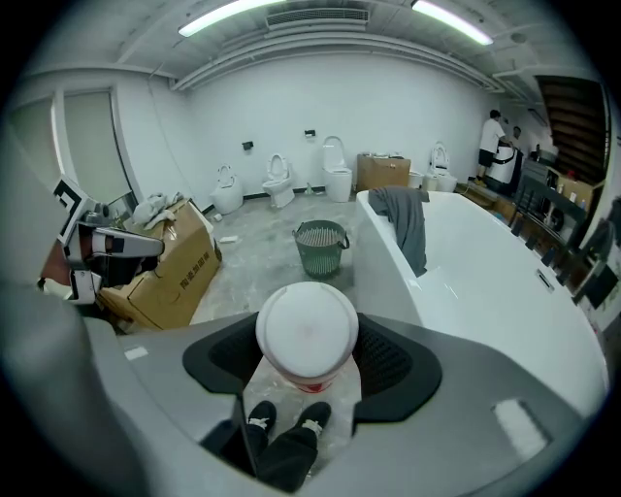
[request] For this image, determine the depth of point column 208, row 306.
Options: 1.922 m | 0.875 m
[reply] 0.875 m
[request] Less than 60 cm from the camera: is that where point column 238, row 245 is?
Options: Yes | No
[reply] No
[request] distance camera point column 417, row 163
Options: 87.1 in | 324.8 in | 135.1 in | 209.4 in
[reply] 87.1 in
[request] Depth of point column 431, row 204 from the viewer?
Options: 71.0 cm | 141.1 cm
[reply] 71.0 cm
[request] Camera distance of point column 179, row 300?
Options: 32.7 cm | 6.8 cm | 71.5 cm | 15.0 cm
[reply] 71.5 cm
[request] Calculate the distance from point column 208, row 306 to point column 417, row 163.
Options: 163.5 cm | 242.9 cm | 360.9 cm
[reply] 360.9 cm
